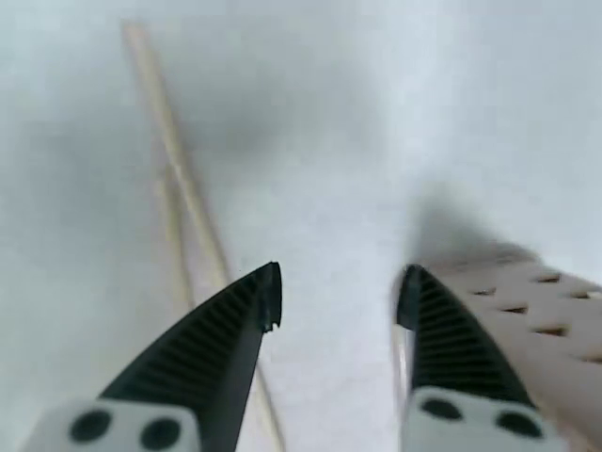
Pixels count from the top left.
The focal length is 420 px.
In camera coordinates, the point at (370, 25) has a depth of 16.3 cm.
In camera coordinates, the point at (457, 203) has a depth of 18.3 cm.
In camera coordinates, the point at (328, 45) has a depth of 16.1 cm.
